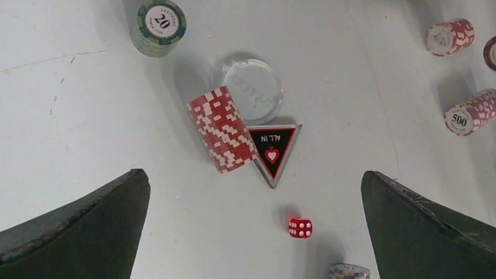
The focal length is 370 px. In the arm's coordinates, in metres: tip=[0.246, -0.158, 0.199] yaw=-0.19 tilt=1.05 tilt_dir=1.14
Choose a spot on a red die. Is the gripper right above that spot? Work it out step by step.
Red die: pixel (299, 225)
Where the gripper would land: (168, 177)
Error right in the picture: about 0.124 m
Error up in the picture: about -0.045 m
Picture right, in the arm's axes = (cos(yaw), sin(yaw)) = (cos(-0.19), sin(-0.19)) = (0.982, -0.189)
Picture up, in the arm's axes = (-sin(yaw), cos(yaw)) = (0.189, 0.982)
Move = error right * picture right + error up * picture up = 0.124 * (0.982, -0.189) + (-0.045) * (0.189, 0.982) = (0.113, -0.068) m
New position = tip + move = (0.246, -0.158) + (0.113, -0.068) = (0.359, -0.226) m
Distance to move = sqrt(0.113^2 + (-0.068)^2) = 0.132 m
Lined up (within 0.02 m)? 0.132 >= 0.02, so no
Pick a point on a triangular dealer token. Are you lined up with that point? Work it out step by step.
Triangular dealer token: pixel (274, 137)
Where the gripper would land: (168, 177)
Error right in the picture: about 0.099 m
Error up in the picture: about 0.039 m
Picture right, in the arm's axes = (cos(yaw), sin(yaw)) = (cos(-0.19), sin(-0.19)) = (0.982, -0.189)
Picture up, in the arm's axes = (-sin(yaw), cos(yaw)) = (0.189, 0.982)
Move = error right * picture right + error up * picture up = 0.099 * (0.982, -0.189) + 0.039 * (0.189, 0.982) = (0.105, 0.020) m
New position = tip + move = (0.246, -0.158) + (0.105, 0.020) = (0.351, -0.138) m
Distance to move = sqrt(0.105^2 + 0.020^2) = 0.107 m
Lined up (within 0.02 m)? 0.107 >= 0.02, so no
